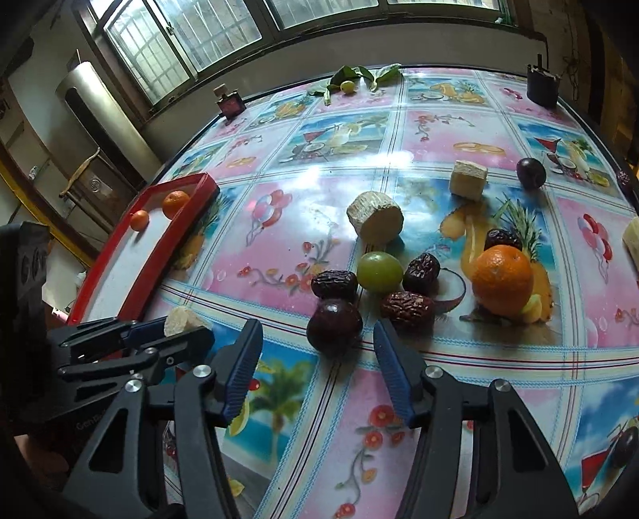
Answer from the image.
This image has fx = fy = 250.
Input: What distance is there between the point at (229, 164) and the point at (402, 466) (centimeters)?
Output: about 37.8 centimeters
Input: Which is closest to the camera between the point at (402, 466) and the point at (417, 251)?
Output: the point at (402, 466)
Input: Give me the depth of the point at (504, 180). In centimeters, please.
Output: about 15.3 centimeters
Input: For the log: distance between the point at (504, 180) and the point at (315, 216) (centimeters)?
Output: about 16.7 centimeters
Input: hey which is further back, the point at (467, 274) or the point at (133, 248)
Output: the point at (133, 248)
Input: Which is at less depth: the point at (229, 164) or the point at (315, 216)?
Output: the point at (315, 216)
